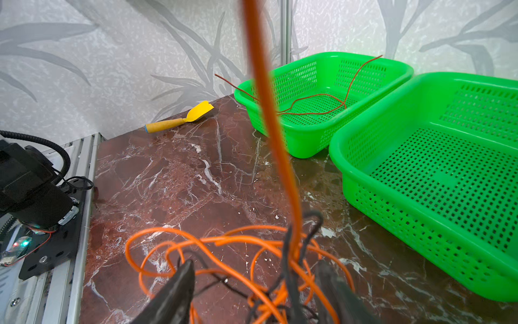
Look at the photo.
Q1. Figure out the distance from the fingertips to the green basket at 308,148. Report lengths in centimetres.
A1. 29.0 cm

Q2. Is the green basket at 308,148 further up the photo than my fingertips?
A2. yes

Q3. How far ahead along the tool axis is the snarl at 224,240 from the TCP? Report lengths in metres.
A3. 0.137 m

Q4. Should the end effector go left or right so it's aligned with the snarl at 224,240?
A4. left

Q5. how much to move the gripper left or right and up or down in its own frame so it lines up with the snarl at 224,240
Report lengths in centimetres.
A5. 4.0 cm left, 13.7 cm down

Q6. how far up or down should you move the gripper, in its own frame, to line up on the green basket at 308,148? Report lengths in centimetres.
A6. 4.8 cm down

